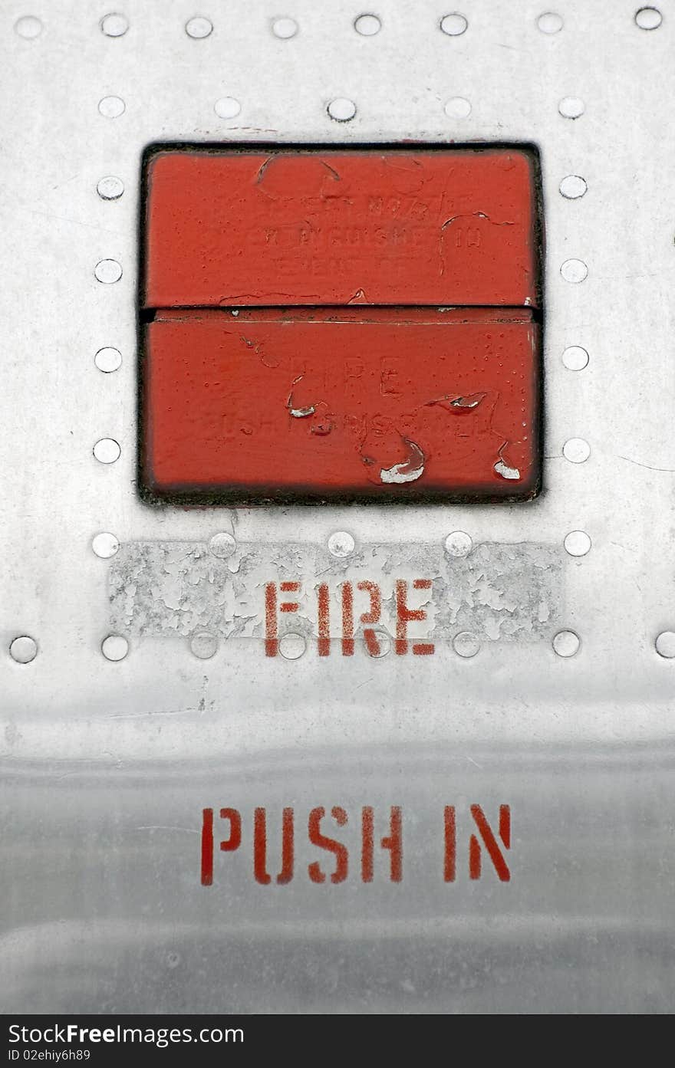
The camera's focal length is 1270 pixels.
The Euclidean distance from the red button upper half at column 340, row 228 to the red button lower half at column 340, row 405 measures 5.3 cm.
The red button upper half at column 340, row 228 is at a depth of 37.5 cm.
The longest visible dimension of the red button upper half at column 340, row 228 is 11.5 cm.
